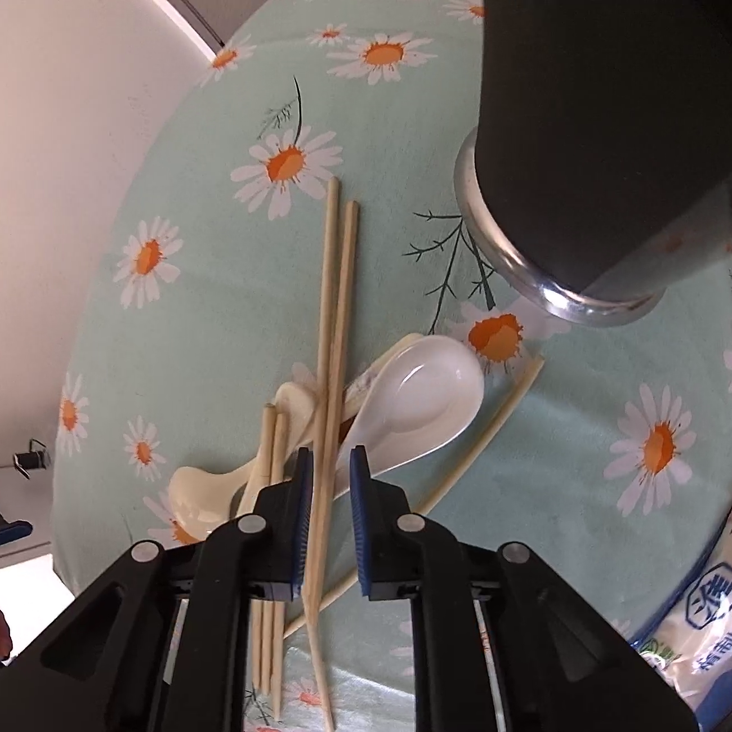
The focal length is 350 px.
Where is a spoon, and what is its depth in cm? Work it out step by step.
Pixel: (424, 397)
Opposite edges: (373, 383), (426, 454)
Size in pixels = sqrt((426 - 373)^2 + (454 - 383)^2) = 89 px
Actual size ≈ 3.3 cm
Depth = focal length * actual size / size in pixels = 350 * 3.3 / 89 = 13.0 cm
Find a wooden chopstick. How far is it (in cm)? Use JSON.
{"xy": [512, 400], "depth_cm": 12.5}
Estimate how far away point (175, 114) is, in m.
0.190
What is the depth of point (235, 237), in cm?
16.5
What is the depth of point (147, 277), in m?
0.183
